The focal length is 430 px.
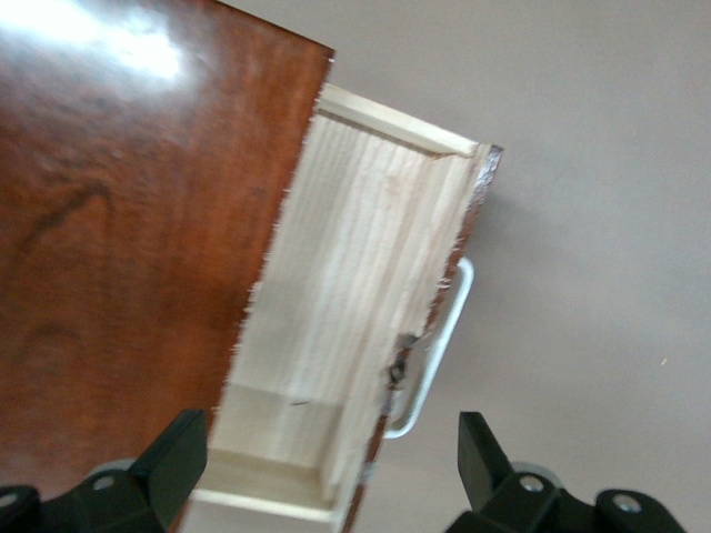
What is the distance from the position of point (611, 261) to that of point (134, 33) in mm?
523

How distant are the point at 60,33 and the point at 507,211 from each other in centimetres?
42.2

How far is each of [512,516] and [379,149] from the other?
0.944 feet

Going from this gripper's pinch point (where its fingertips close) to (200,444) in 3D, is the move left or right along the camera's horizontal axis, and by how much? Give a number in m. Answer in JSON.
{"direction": "left", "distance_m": 0.044}

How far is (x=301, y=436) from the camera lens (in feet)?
1.255

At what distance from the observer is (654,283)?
0.525 meters

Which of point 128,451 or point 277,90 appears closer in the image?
point 277,90

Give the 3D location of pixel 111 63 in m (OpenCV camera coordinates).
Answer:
(-0.131, -0.110, 0.226)

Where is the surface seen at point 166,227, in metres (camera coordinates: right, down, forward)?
(-0.111, -0.026, 0.248)

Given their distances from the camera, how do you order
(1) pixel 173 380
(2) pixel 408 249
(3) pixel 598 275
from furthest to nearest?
(3) pixel 598 275 > (2) pixel 408 249 > (1) pixel 173 380

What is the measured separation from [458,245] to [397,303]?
7.5cm

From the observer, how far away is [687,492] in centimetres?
60.2

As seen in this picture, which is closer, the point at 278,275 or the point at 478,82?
the point at 278,275

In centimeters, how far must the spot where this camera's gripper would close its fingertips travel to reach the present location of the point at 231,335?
12.5

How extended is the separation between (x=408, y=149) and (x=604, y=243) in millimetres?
310

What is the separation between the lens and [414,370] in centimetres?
34.8

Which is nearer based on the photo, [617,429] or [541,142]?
[541,142]

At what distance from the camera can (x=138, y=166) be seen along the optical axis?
239mm

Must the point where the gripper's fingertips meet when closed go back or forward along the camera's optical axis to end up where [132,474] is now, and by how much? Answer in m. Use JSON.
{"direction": "back", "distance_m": 0.051}

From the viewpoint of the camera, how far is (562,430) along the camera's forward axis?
1.834ft

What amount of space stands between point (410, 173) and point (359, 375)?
17.4 cm

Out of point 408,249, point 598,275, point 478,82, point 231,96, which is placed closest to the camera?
point 231,96

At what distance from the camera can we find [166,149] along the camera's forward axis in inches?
9.38

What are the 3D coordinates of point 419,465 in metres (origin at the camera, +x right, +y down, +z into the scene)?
(0.077, 0.250, 0.550)

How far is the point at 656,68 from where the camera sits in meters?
0.467

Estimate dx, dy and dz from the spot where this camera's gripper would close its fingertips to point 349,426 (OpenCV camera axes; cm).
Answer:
(0.2, 6.8, 19.5)

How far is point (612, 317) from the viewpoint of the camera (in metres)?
0.530
